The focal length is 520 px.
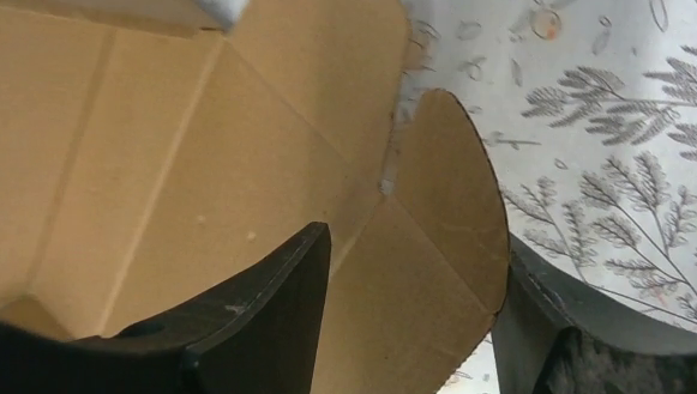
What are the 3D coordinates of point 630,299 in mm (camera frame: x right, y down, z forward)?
(105, 39, 184)

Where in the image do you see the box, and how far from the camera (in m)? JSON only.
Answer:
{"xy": [134, 144], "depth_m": 0.225}

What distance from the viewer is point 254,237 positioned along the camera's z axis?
20.8 centimetres

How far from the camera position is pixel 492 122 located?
180mm

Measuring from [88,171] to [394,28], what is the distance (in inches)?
5.89

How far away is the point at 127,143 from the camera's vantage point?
0.744ft

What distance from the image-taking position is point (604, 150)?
6.72 inches

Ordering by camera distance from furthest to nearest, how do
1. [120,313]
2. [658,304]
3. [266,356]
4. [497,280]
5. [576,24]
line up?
[120,313] > [658,304] > [576,24] > [497,280] > [266,356]

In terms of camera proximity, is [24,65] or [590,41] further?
[24,65]

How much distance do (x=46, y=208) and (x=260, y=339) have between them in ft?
0.659

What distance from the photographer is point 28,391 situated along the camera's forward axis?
0.042 metres

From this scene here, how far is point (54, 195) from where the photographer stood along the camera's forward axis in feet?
0.805

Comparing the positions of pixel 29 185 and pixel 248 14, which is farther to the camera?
pixel 29 185

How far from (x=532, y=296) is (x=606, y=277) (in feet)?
0.374

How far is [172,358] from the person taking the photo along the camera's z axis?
57 millimetres

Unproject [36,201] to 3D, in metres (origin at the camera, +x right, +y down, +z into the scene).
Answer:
(-0.135, 0.002, 0.241)

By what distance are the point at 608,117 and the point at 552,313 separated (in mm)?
111

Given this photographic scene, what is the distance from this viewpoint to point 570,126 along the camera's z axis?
0.564ft
